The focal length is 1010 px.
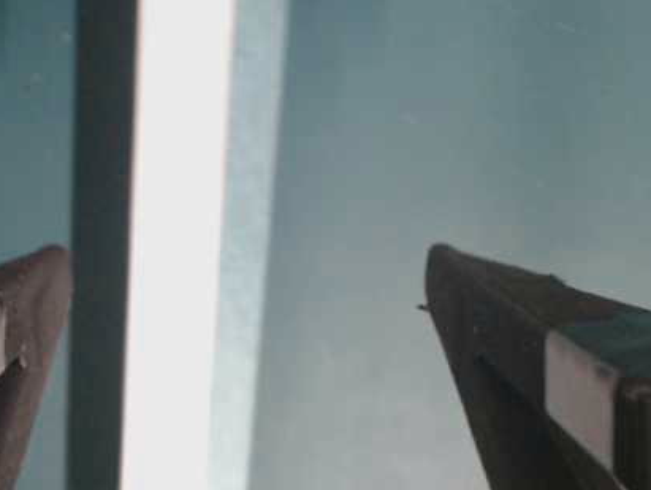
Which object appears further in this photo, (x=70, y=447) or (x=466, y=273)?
(x=70, y=447)

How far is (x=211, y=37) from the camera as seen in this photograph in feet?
0.67

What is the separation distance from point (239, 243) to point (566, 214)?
7.1 centimetres

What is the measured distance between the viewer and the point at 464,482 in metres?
0.24

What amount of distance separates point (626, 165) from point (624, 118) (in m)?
0.01

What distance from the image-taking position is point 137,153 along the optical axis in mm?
209

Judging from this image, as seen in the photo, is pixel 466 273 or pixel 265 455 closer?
pixel 466 273

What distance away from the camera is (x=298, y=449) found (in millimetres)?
239

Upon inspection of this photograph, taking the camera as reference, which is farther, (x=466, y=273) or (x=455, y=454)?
(x=455, y=454)

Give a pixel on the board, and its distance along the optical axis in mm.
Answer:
(182,164), 211 mm

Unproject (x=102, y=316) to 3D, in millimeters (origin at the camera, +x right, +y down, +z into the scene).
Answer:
(-49, 16, 221)

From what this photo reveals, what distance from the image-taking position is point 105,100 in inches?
8.16

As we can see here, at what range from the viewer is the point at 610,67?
21.3 cm

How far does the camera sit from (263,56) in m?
0.21

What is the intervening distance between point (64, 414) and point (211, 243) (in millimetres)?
53

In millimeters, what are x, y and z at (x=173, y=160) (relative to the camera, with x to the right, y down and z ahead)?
(-32, -18, 211)

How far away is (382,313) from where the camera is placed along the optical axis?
0.23 m

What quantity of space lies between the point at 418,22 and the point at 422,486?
4.30 inches
